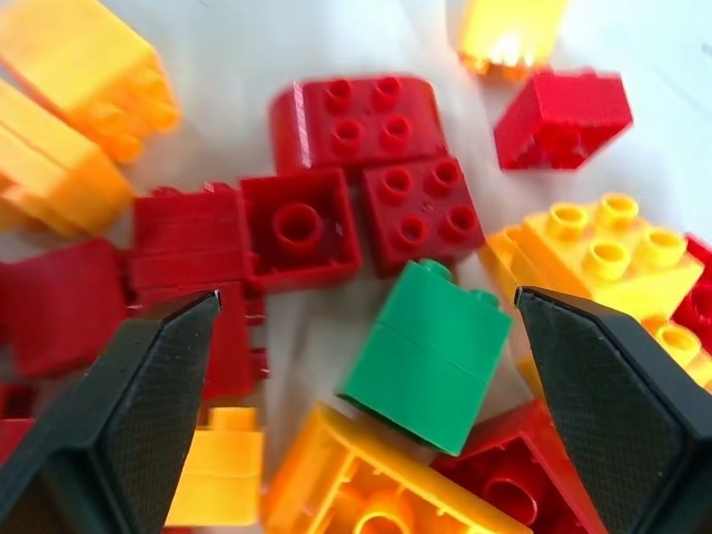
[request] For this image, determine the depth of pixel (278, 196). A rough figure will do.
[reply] 13 centimeters
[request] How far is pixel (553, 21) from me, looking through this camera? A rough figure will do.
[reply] 15 centimeters
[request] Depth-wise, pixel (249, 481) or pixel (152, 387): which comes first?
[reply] pixel (152, 387)
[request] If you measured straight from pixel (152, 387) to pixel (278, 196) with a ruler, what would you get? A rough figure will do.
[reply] 7 centimeters
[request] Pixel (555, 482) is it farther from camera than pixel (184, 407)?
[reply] yes
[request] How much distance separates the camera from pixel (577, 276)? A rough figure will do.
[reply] 11 centimeters
